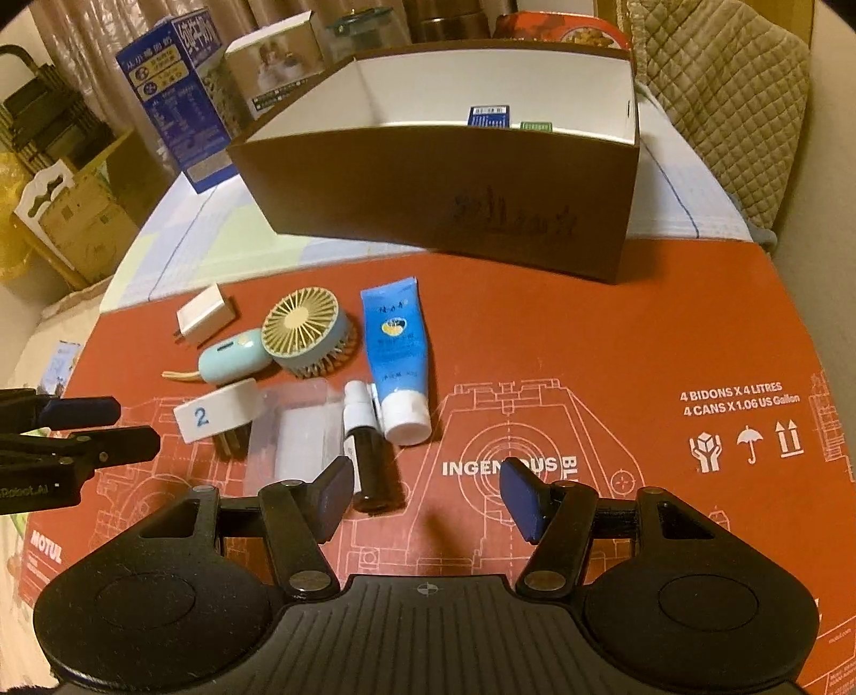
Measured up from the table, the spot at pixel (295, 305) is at 0.030 m.
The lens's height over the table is 0.228 m.
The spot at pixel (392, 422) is 0.026 m above the table.
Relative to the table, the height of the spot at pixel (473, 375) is 0.000 m.
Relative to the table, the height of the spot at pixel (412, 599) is 0.166 m.
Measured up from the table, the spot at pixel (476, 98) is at 0.040 m.
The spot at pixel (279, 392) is 0.016 m above the table.
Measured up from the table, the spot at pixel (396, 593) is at 0.165 m.
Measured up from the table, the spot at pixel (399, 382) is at 0.023 m.
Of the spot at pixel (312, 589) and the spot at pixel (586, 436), the spot at pixel (312, 589) is higher.
